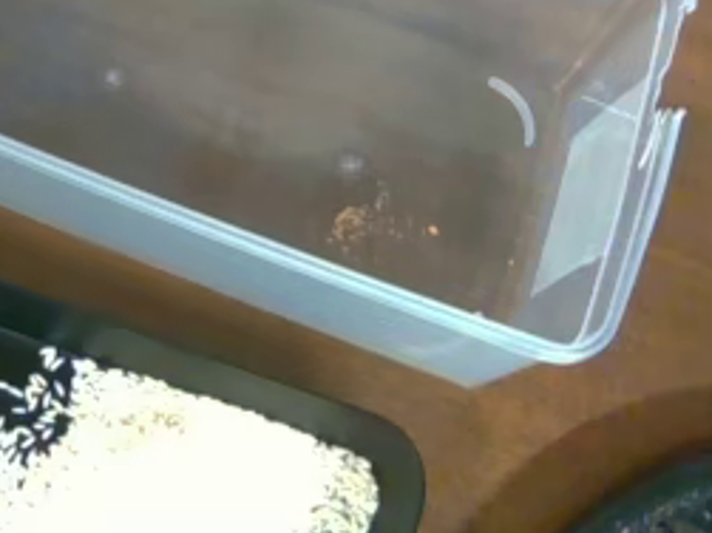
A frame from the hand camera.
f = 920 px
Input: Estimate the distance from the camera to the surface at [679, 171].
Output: It's about 0.472 meters away.
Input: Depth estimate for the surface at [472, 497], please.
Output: Its depth is about 0.394 meters.
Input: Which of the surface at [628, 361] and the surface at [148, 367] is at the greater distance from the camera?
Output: My answer is the surface at [628, 361].
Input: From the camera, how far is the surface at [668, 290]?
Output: I'd say 0.447 meters.
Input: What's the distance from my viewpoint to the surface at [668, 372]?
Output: Maybe 0.432 meters.
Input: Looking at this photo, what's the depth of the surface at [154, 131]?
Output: Roughly 0.421 meters.
